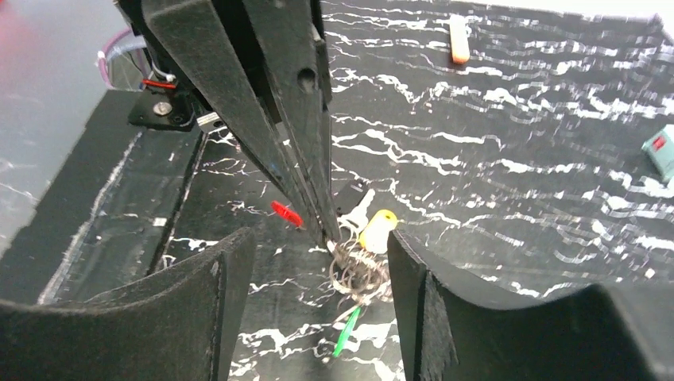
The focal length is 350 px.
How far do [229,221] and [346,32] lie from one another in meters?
0.354

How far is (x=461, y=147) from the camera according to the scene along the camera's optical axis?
0.396 meters

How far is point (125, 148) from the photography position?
35.6cm

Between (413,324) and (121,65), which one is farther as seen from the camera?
(121,65)

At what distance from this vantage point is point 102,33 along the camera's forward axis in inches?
18.51

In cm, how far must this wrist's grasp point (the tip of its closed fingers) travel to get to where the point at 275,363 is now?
15.4

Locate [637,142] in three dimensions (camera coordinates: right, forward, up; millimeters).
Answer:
(375, 425, 64)

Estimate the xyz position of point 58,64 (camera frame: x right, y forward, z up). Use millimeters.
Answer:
(-350, 427, 162)

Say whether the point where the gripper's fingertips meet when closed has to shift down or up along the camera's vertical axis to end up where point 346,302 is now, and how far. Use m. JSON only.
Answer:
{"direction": "down", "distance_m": 0.072}

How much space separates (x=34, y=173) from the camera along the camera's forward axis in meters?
0.331

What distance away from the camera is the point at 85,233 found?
0.299 meters

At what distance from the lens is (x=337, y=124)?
0.403 metres

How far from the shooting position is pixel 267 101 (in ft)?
0.472

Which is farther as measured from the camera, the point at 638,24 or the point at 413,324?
the point at 638,24

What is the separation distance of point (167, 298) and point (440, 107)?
1.375 ft

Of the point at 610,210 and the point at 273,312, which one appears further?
the point at 610,210

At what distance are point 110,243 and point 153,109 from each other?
0.164 meters

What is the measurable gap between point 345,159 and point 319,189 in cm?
21.8

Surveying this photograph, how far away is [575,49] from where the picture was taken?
1.775ft

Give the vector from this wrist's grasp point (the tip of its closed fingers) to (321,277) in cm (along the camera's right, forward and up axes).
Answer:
(-0.6, 14.4, -5.3)

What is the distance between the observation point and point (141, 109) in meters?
0.385

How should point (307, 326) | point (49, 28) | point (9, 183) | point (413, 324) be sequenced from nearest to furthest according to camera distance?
point (413, 324) → point (307, 326) → point (9, 183) → point (49, 28)

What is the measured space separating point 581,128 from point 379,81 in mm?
263

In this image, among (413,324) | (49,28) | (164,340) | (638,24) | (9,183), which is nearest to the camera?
(164,340)

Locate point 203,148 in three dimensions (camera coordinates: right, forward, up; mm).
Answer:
(-144, 367, 48)

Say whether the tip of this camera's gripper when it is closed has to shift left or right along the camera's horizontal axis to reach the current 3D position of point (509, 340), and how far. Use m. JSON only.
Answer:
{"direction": "right", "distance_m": 0.034}

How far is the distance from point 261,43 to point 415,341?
4.41 inches
